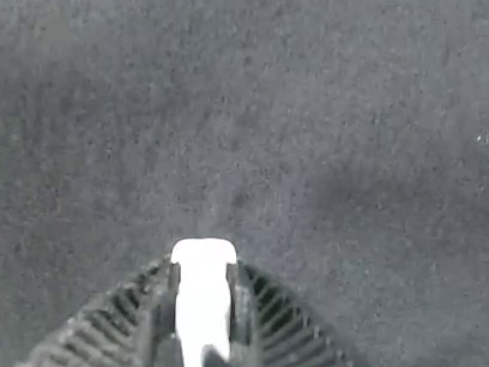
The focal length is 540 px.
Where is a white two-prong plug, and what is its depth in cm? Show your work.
Pixel: (205, 310)
Opposite edges: (175, 311), (230, 311)
Apparent size = 230 - 175 = 55 px
True size ≈ 1.2 cm
Distance = focal length · true size / apparent size = 540 · 1.2 / 55 = 11.8 cm
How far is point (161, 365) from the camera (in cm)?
19.5
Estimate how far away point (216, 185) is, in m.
0.18
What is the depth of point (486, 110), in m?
0.17
